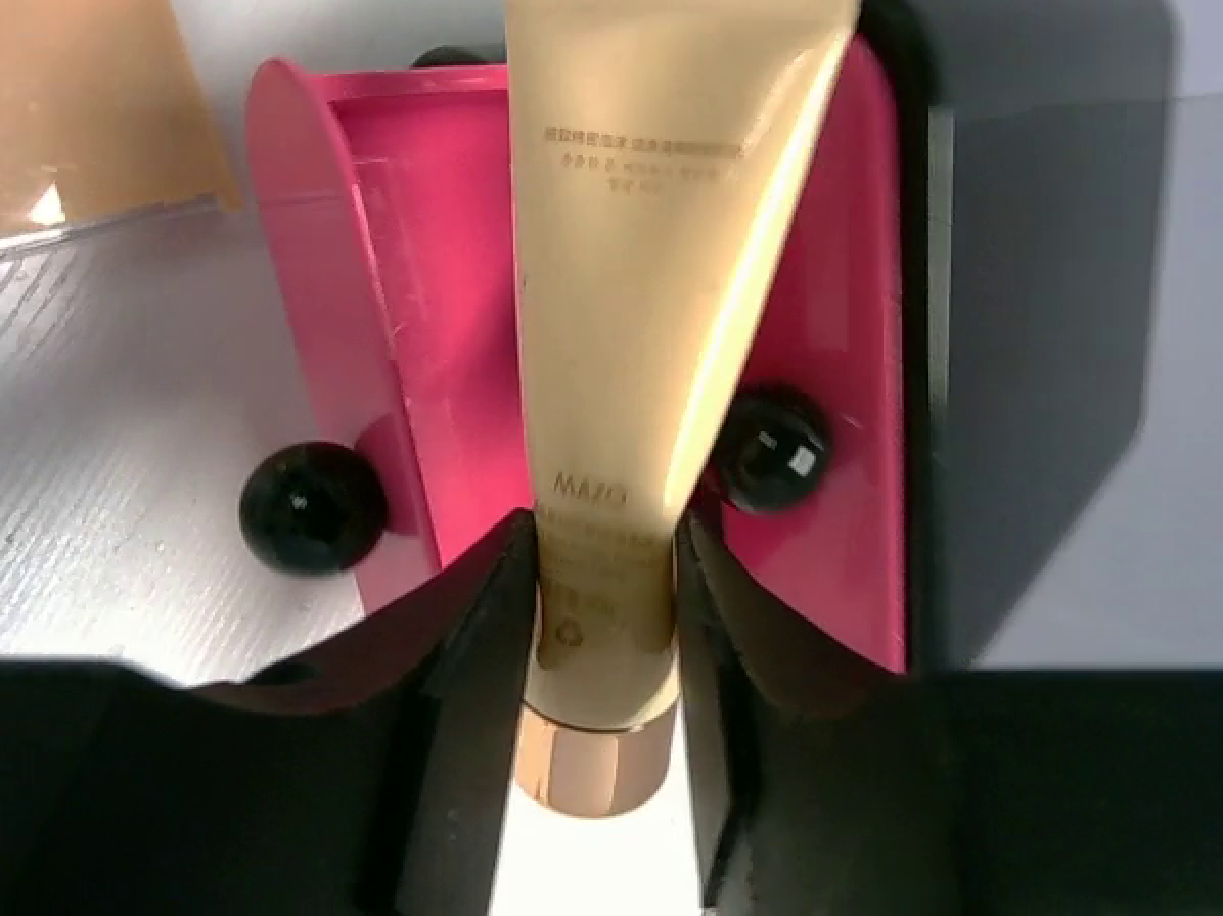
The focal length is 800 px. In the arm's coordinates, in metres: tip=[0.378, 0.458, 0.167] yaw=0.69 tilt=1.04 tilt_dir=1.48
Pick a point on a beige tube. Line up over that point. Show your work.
Beige tube: at (671, 82)
Going straight down, the gripper lands at: (249, 418)
Gap right in the picture ≈ -0.008 m, after correcting for the viewing angle (in raw pixels, the point is right of the landing spot)
Gap up in the picture ≈ 0.074 m
Picture right, in the arm's axes = (cos(yaw), sin(yaw)) = (cos(0.69), sin(0.69)) = (0.771, 0.637)
Picture up, in the arm's axes = (-sin(yaw), cos(yaw)) = (-0.637, 0.771)
Move = gap right * picture right + gap up * picture up = -0.008 * (0.771, 0.637) + 0.074 * (-0.637, 0.771) = (-0.053, 0.052) m
Goal = tip + move = (0.378, 0.458) + (-0.053, 0.052) = (0.325, 0.510) m
Distance to move = sqrt((-0.053)^2 + 0.052^2) = 0.074 m
Already lined up (within 0.02 m)? 0.074 >= 0.02, so no
